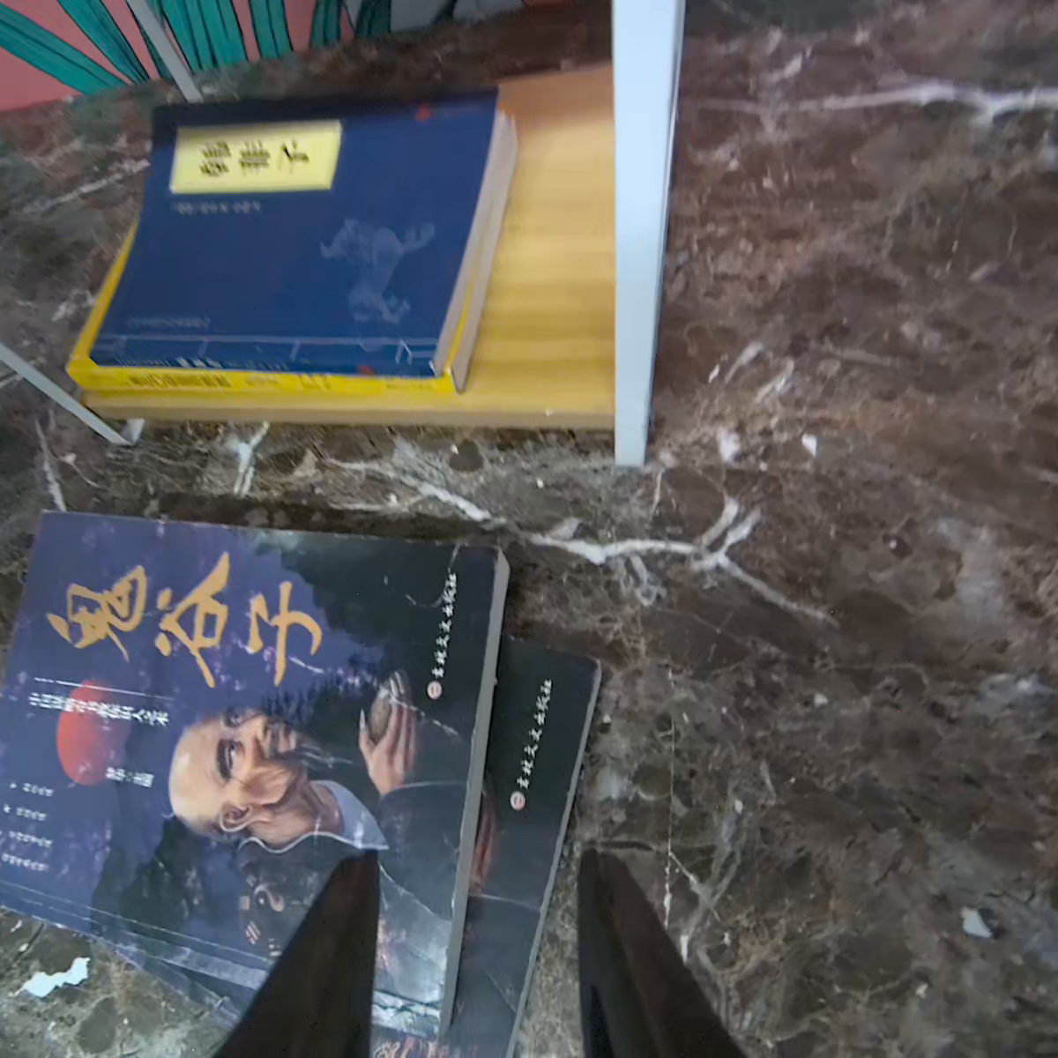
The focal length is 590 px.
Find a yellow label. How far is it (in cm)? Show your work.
Position in the image: (229, 160)
Edges: (254, 126), (257, 191)
Apparent size = sqrt((257 - 254)^2 + (191 - 126)^2) = 65 px
Real size ≈ 3.2 cm
Depth = focal length * real size / apparent size = 590 * 3.2 / 65 = 29.0 cm
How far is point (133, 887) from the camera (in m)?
0.214
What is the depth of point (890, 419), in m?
0.239
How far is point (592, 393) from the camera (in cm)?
23.4
